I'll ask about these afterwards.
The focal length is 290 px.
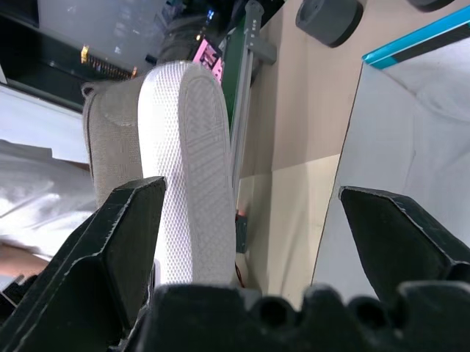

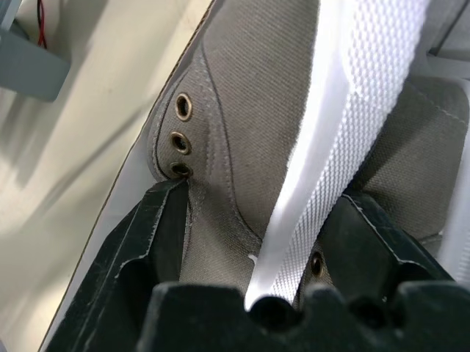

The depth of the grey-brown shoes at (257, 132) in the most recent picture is 8.4 cm.
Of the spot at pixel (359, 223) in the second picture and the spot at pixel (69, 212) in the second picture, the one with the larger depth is the spot at pixel (69, 212) in the second picture.
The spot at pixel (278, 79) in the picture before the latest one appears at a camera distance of 50.3 cm.
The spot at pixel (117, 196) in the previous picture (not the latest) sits 7.5 cm from the camera.
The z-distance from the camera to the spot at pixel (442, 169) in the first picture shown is 20.5 cm.
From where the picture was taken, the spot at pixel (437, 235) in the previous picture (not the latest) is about 6.5 cm away.
